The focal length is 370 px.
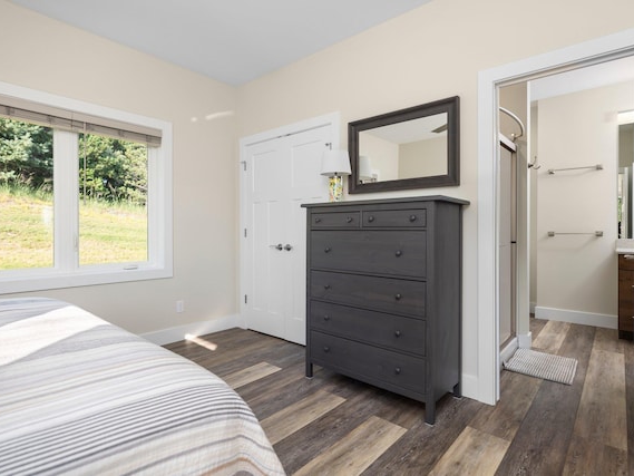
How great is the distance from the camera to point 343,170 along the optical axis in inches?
109

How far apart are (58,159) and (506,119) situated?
12.0 feet

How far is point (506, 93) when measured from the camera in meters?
3.18

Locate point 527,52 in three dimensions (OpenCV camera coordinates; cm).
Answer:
(120, -105, 209)

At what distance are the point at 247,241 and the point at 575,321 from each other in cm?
376

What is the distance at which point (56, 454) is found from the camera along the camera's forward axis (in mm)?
613

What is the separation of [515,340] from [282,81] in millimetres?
3182

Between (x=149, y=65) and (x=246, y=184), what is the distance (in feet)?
4.50

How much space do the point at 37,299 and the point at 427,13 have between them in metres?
2.88

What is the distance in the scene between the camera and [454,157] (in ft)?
7.68

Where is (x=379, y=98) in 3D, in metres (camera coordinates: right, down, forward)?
(0.47, -1.05, 2.74)

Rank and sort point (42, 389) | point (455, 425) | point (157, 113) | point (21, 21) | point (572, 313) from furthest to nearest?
1. point (572, 313)
2. point (157, 113)
3. point (21, 21)
4. point (455, 425)
5. point (42, 389)

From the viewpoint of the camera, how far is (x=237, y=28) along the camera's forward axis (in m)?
2.82

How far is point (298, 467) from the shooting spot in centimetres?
163

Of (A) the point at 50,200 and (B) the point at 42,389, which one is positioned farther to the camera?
(A) the point at 50,200

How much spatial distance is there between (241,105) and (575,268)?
163 inches

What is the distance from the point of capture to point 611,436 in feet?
6.15

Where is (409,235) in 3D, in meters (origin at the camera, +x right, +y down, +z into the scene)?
(0.52, -0.01, 2.07)

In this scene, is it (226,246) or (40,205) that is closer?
(40,205)

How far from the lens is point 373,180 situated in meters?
2.76

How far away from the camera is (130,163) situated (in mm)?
3303

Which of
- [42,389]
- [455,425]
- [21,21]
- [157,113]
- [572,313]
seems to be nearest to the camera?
[42,389]
